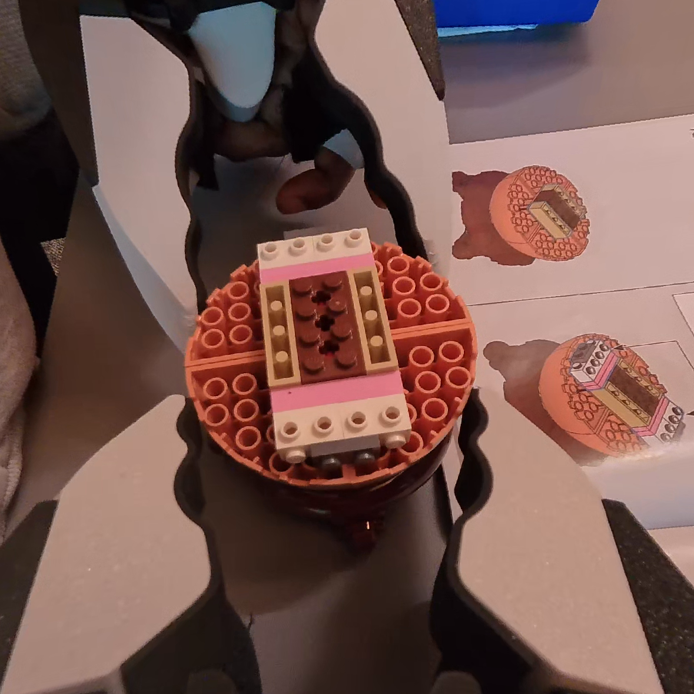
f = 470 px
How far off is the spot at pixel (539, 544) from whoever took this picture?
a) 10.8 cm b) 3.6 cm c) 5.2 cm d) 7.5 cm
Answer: d) 7.5 cm
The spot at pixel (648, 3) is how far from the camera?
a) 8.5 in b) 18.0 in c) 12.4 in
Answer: c) 12.4 in
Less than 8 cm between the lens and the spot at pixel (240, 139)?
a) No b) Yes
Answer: a) No
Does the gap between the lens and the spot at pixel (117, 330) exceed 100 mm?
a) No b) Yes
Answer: b) Yes
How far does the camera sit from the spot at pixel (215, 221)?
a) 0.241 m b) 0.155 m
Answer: a) 0.241 m
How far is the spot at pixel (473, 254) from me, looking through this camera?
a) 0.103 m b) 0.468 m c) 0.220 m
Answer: c) 0.220 m
